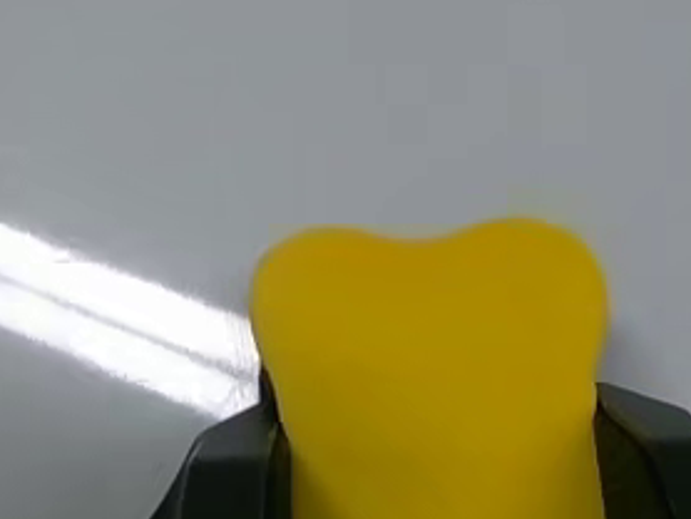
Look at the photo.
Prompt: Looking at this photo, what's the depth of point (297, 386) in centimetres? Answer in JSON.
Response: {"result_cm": 9.5}

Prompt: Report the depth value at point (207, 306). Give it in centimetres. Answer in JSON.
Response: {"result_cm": 15.0}

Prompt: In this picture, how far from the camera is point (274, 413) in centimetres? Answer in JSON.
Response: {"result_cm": 9.5}

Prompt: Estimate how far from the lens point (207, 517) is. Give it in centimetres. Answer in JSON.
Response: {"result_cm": 7.3}

